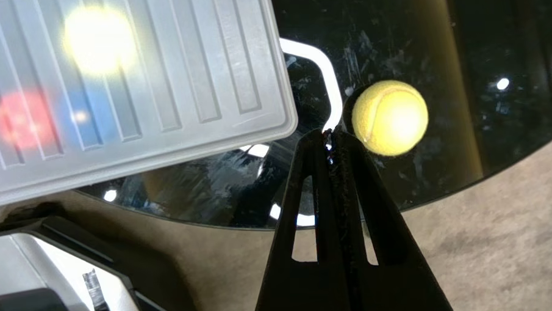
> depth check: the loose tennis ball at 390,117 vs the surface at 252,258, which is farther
surface at 252,258
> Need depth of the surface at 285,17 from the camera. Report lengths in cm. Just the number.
36.6
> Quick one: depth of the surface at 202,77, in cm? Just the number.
31.4
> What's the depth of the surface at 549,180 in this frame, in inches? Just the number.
32.7
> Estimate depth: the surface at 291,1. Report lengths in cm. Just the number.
36.4
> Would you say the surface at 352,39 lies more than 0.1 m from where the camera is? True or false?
True.
